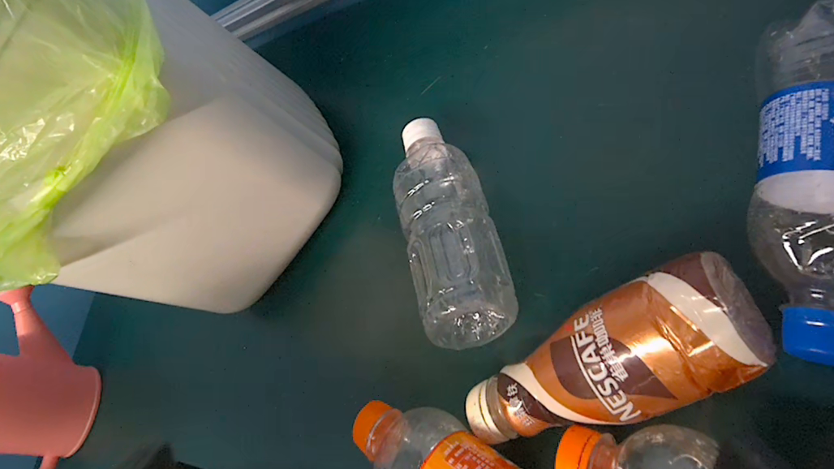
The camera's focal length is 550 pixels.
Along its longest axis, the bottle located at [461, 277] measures 6.4 inches.
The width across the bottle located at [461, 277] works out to 2.3 inches.
